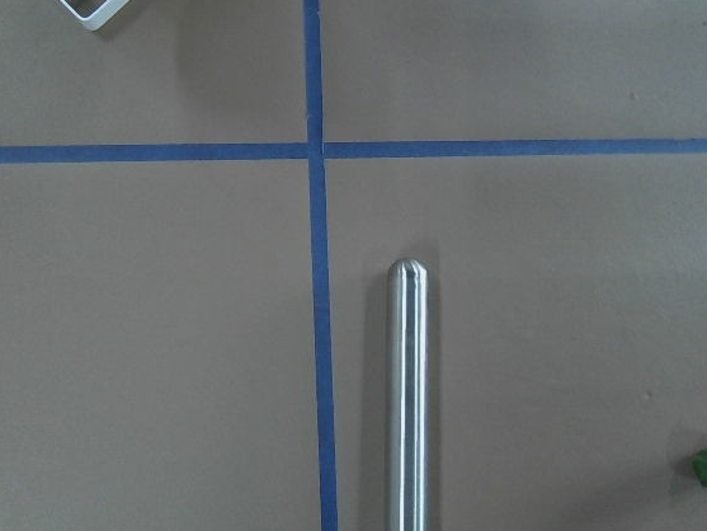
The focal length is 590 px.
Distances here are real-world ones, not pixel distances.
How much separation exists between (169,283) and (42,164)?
0.10 metres

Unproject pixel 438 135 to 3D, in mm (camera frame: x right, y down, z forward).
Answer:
(52, -80, 364)

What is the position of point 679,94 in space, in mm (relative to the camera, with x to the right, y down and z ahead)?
(211, -110, 385)

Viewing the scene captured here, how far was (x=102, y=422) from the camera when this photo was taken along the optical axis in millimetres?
334

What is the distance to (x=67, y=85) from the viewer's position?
1.101ft

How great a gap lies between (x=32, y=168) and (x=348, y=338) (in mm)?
207

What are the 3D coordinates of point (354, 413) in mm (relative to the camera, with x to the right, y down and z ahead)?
(1, 88, 353)

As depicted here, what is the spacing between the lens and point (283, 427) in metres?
0.35

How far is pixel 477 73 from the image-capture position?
0.37m

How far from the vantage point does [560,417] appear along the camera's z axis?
14.57 inches

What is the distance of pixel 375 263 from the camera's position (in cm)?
35.7

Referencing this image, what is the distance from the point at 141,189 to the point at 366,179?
132 mm

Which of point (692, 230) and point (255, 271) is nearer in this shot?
point (255, 271)

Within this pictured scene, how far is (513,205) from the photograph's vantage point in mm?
369

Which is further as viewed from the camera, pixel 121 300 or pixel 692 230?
pixel 692 230

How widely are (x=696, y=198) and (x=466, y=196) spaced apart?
153 mm

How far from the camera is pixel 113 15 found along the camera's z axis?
339 mm

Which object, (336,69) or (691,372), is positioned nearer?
(336,69)

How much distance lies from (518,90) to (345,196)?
5.03 inches

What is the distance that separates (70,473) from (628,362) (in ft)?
1.12

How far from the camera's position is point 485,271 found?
36.6 cm
